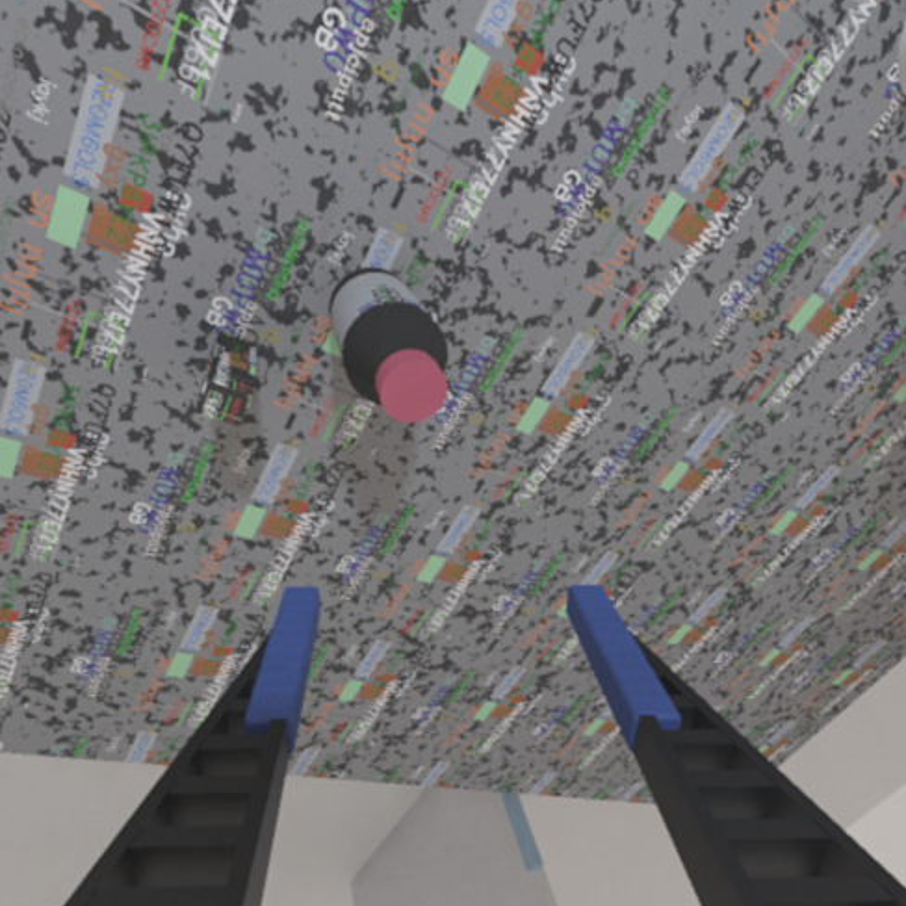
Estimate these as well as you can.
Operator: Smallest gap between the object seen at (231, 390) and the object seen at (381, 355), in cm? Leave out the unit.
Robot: 5
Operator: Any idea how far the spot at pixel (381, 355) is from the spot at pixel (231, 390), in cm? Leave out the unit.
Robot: 8
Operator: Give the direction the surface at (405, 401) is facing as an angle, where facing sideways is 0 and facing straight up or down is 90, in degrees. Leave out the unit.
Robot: 90
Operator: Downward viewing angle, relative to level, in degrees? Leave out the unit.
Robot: 53
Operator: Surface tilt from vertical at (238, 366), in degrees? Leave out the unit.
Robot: 0
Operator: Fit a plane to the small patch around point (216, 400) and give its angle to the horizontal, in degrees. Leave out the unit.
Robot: 0
